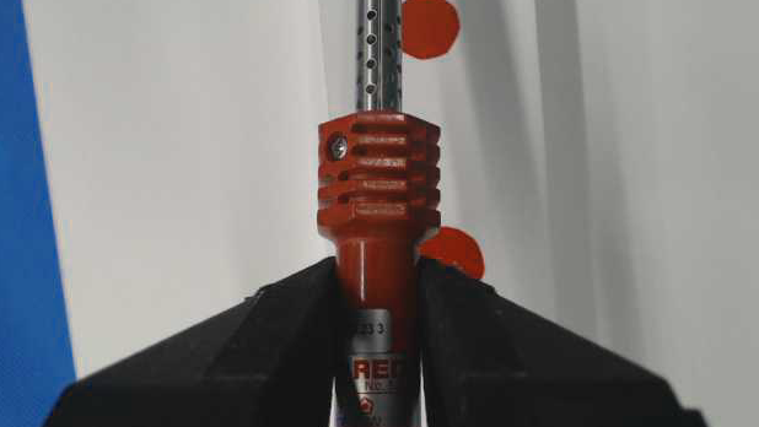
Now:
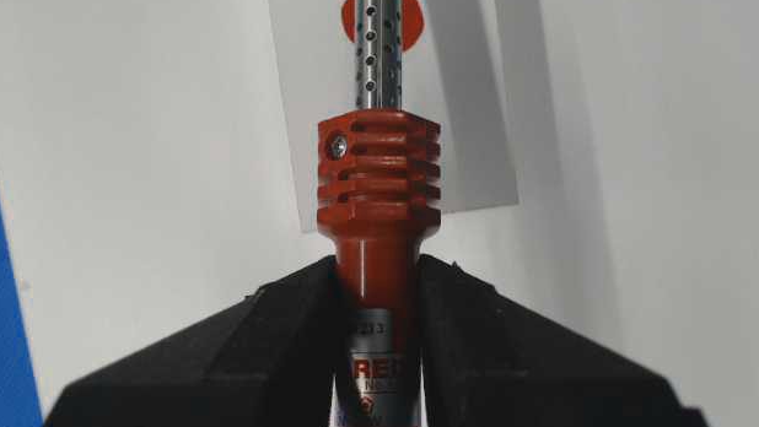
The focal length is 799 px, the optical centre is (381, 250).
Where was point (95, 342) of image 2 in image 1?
out of view
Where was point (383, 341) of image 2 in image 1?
moved
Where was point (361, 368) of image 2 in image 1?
moved
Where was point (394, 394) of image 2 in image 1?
moved
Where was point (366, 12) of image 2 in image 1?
moved
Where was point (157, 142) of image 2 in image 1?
hidden
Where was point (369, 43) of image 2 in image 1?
moved
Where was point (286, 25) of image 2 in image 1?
hidden
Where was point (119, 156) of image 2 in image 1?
hidden
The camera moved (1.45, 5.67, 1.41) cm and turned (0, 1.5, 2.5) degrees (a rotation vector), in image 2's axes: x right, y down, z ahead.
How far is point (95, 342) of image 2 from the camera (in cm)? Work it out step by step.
Match in image 1: out of view, so can't triangulate
Estimated depth ≈ 22.7 cm
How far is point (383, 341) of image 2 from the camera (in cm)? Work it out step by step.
Match in image 1: it moved, so can't triangulate
Estimated depth ≈ 14.4 cm
